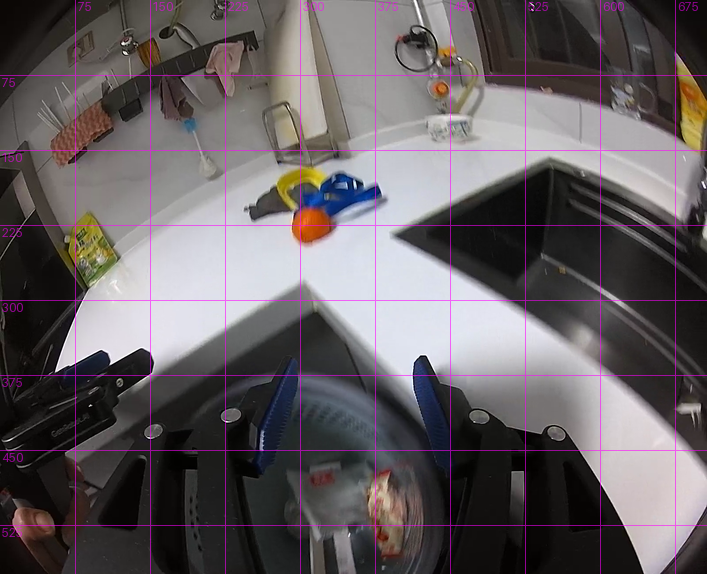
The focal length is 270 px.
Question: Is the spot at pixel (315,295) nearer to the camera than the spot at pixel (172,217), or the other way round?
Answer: Looks like the spot at pixel (315,295).

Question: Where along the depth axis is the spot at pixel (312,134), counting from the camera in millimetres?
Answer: Maybe 467 mm.

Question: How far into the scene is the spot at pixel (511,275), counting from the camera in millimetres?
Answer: Close to 418 mm.

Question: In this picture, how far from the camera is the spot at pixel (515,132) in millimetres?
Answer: That's 456 mm.

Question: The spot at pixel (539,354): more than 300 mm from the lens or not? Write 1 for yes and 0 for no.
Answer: 0

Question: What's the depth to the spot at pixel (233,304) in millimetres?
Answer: Roughly 239 mm from the viewpoint.

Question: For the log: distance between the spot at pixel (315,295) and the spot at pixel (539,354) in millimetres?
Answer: That's roughly 179 mm.

